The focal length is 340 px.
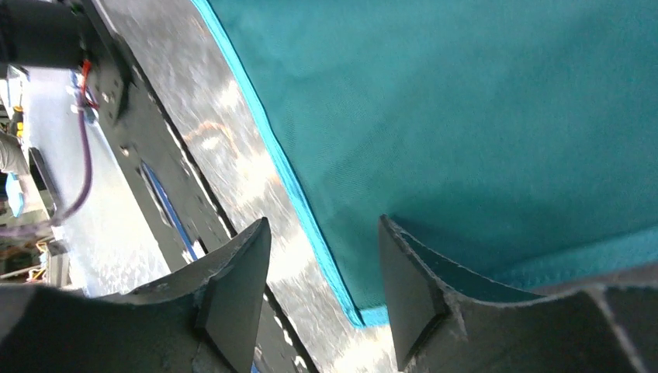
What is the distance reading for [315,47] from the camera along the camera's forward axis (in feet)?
0.525

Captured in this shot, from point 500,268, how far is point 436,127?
58 mm

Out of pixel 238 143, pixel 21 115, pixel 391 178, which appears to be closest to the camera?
pixel 391 178

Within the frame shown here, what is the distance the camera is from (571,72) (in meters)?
0.099

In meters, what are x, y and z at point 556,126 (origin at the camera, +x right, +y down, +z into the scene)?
(0.072, -0.019, 0.104)

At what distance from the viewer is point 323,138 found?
0.542ft

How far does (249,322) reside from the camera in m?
0.113

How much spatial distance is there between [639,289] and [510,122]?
8.9cm

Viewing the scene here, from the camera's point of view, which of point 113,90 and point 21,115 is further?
point 21,115

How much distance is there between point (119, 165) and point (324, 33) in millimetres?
301

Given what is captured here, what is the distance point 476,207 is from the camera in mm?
125

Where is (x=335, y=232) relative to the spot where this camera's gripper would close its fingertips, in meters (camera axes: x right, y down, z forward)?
(0.006, 0.006, 0.022)

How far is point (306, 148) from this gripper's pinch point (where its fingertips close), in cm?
4.5

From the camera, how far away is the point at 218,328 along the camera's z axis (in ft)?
0.265

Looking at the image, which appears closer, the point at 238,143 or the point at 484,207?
the point at 484,207

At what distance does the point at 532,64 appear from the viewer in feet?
0.346

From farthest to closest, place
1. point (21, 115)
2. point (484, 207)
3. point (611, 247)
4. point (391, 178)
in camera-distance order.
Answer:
point (21, 115), point (391, 178), point (484, 207), point (611, 247)

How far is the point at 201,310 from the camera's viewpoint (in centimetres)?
7.1

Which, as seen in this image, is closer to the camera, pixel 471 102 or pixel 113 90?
pixel 471 102

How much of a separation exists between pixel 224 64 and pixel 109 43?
18.3cm

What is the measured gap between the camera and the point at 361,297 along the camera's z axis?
0.170 m

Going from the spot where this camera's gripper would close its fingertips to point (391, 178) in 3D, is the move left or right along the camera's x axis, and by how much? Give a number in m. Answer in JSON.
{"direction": "right", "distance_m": 0.029}

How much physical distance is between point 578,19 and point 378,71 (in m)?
0.068

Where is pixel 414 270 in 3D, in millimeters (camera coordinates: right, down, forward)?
(24, 22, 92)

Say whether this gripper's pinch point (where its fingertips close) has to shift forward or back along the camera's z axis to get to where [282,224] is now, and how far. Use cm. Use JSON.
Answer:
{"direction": "forward", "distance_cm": 5.4}

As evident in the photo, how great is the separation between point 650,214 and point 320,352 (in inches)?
6.70

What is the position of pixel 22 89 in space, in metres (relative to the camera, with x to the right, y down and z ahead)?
(-0.582, -0.187, 0.637)
